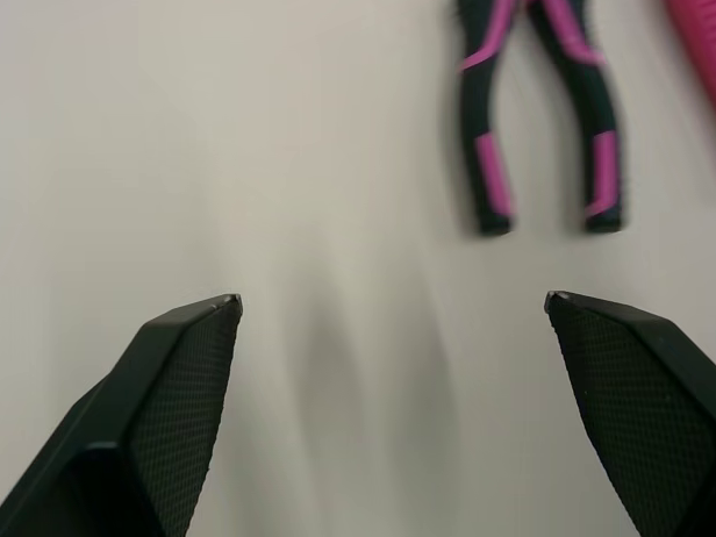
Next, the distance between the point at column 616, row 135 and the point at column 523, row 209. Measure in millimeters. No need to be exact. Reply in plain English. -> Looks like 38 millimeters.
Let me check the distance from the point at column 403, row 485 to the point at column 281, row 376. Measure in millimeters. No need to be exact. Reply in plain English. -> approx 55 millimeters
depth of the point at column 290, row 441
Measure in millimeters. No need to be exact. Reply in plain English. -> Roughly 155 millimeters from the viewpoint.
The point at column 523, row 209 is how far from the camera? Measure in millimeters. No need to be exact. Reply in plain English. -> It's roughly 167 millimeters from the lens.
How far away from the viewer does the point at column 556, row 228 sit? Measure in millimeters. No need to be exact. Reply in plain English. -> 164 millimeters.
